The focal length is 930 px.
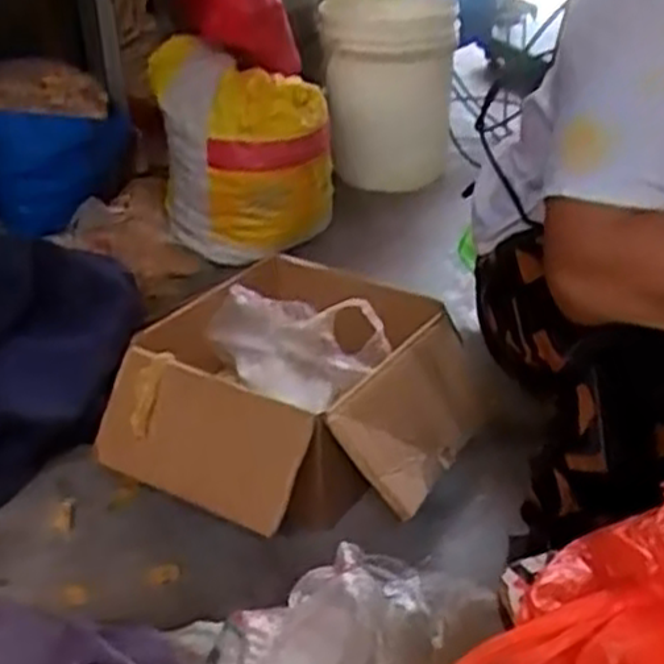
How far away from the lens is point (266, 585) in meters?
1.075

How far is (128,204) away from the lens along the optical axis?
6.066 feet

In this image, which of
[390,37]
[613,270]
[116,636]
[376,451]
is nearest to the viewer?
[613,270]

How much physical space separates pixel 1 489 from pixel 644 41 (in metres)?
0.969

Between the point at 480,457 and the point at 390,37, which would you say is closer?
the point at 480,457

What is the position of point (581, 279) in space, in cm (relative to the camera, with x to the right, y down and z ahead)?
(16.6, -3.5, 62.0)

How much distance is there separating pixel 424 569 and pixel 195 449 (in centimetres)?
32.5

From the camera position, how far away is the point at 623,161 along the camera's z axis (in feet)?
2.087

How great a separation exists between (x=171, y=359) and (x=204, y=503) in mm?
187

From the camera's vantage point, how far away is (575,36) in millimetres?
743

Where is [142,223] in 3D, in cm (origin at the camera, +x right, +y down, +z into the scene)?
(-38.1, -21.9, 187.5)

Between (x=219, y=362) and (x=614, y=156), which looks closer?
(x=614, y=156)

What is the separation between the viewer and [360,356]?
1.212 meters

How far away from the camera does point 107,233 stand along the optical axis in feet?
5.770

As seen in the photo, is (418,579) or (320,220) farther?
(320,220)

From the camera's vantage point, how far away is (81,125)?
1.713 m

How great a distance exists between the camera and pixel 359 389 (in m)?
1.110

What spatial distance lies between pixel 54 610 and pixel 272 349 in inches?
16.45

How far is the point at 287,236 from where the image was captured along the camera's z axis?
5.768ft

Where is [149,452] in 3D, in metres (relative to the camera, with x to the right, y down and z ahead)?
(-0.228, 0.151, 1.171)

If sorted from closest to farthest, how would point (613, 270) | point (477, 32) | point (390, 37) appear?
point (613, 270), point (390, 37), point (477, 32)

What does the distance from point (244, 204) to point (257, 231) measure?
0.229 ft

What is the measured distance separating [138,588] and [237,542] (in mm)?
135
